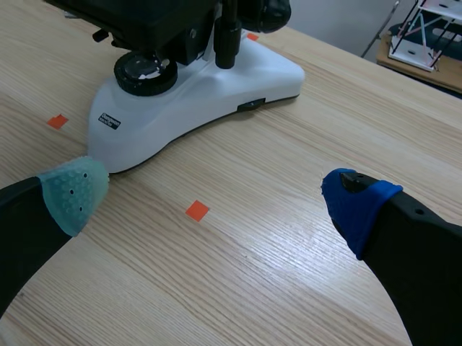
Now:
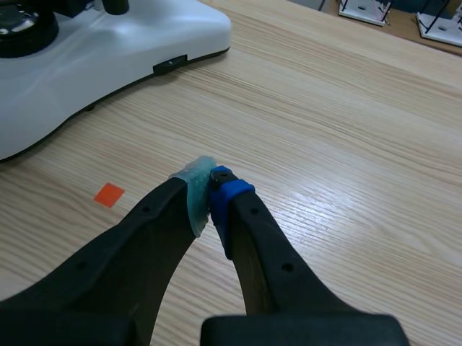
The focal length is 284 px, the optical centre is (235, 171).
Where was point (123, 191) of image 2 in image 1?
[208, 209]
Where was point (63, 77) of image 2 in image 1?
[175, 113]
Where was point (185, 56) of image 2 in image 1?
[263, 99]
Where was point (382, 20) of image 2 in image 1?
[432, 66]
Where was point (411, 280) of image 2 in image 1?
hidden
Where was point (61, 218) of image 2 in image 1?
[160, 224]
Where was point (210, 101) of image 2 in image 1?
[281, 139]
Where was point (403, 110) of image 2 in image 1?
[451, 165]
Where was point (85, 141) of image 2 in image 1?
[179, 163]
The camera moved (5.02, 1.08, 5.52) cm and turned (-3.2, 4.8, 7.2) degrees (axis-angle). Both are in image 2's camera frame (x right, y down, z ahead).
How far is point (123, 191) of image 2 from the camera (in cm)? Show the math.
In image 1: (208, 209)
Lens distortion: small
With the camera's turn undone = (208, 209) rotated by (3.2, -4.8, -7.2) degrees = (188, 198)
Disparity in x = 188 - 123 = 65 px
Pixels from centre = 188 - 235 = -47 px
Depth = (focal length · move right - pixels from centre · move ahead) / disparity = (284 · 5.02 - (-47) · 5.52) / 65 = (1425.68 - (-259.44)) / 65 = 1685.12 / 65 = 25.9 cm
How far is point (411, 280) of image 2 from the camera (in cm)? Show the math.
In image 1: hidden, so can't triangulate
Depth by eye ≈ 24.0 cm
